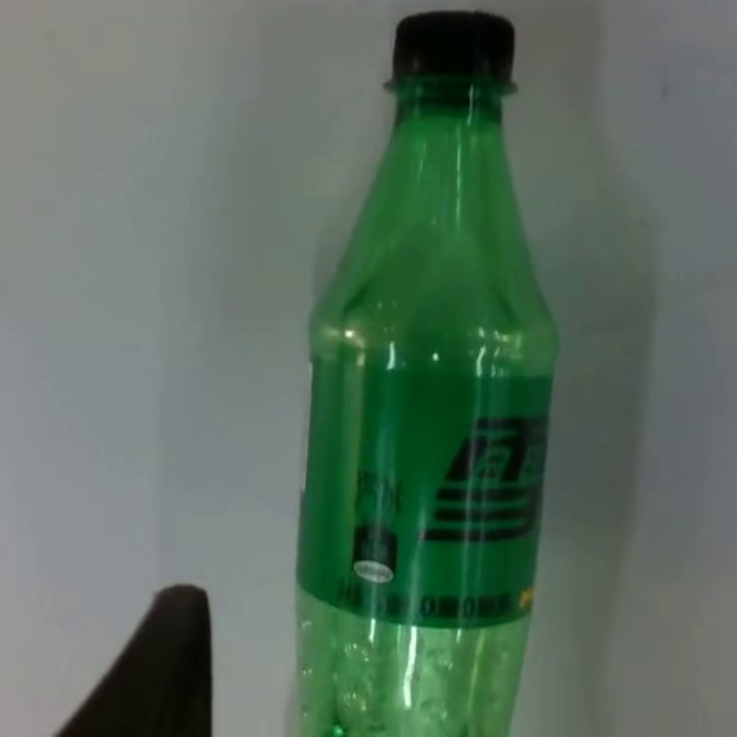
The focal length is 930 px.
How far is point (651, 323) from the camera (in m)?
0.260
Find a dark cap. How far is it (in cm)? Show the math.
Location: (446, 42)
Edge pixels: (395, 45), (513, 48)
Apparent size = √((513 − 395)² + (48 − 45)²) = 118 px
Real size ≈ 2.8 cm
Distance from the camera = focal length × real size ÷ apparent size = 930 × 2.8 ÷ 118 = 22.1 cm
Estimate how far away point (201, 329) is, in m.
0.281
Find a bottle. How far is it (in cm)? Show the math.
Location: (435, 330)
Edge pixels: (312, 370), (550, 383)
Apparent size = √((550 − 312)² + (383 − 370)²) = 238 px
Real size ≈ 5.7 cm
Distance from the camera = focal length × real size ÷ apparent size = 930 × 5.7 ÷ 238 = 22.3 cm
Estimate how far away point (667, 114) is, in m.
0.254
